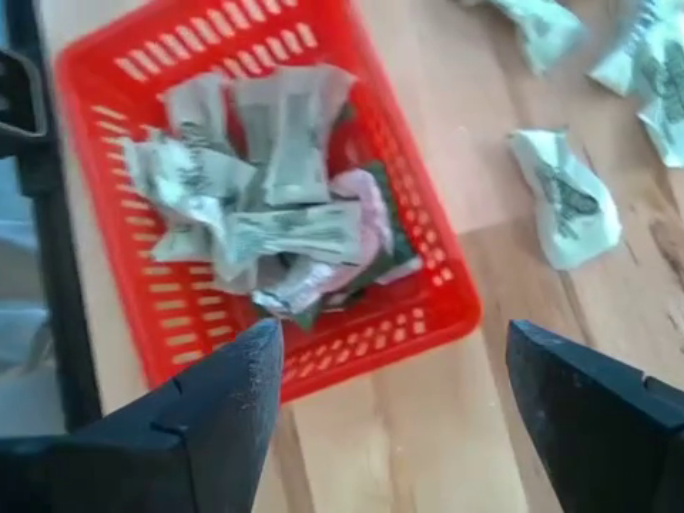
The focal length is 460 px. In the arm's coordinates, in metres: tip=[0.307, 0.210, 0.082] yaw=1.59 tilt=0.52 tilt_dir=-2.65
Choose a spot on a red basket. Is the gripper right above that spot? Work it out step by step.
Red basket: pixel (180, 37)
Where the gripper would land: (421, 328)
Error right in the image: about -0.094 m
Error up in the image: about 0.113 m
Image right, in the arm's axes = (cos(yaw), sin(yaw)) = (cos(1.59), sin(1.59)) = (-0.019, 1.000)
Image up, in the arm's axes = (-sin(yaw), cos(yaw)) = (-1.000, -0.019)
Move = error right * image right + error up * image up = -0.094 * (-0.019, 1.000) + 0.113 * (-1.000, -0.019) = (-0.111, -0.096) m
Target = tip + move = (0.307, 0.210) + (-0.111, -0.096) = (0.196, 0.114) m
Distance to move = sqrt((-0.111)^2 + (-0.096)^2) = 0.147 m
Lined up (within 0.02 m)? 0.147 >= 0.02, so no
